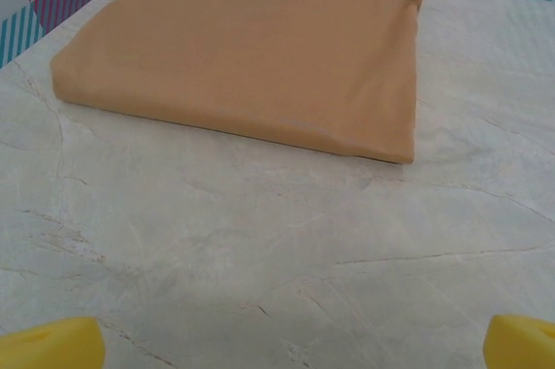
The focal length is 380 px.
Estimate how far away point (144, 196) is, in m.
0.195
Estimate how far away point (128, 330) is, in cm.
15.1
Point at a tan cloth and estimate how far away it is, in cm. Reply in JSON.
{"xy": [279, 51], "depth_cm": 25.3}
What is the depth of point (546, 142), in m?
0.234
